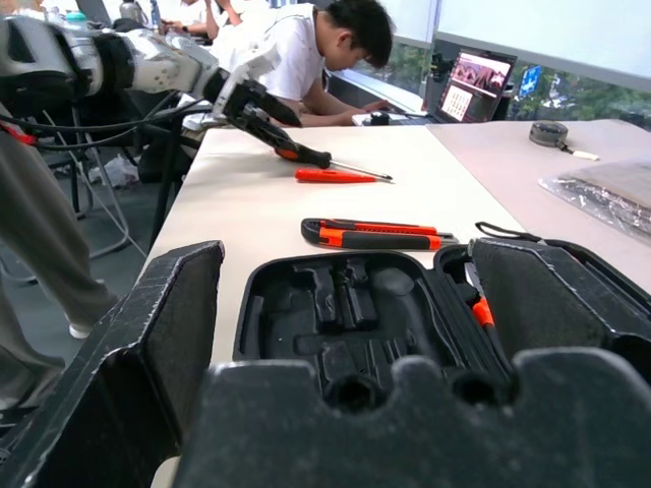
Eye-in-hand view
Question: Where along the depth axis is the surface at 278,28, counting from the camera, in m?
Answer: about 1.014 m

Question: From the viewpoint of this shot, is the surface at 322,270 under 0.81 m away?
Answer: yes

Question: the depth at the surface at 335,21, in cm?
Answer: about 100.7 cm

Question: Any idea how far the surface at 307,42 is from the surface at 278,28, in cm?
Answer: about 8.0 cm

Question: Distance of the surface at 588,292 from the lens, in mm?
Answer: about 64 mm

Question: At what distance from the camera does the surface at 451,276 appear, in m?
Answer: about 0.328 m

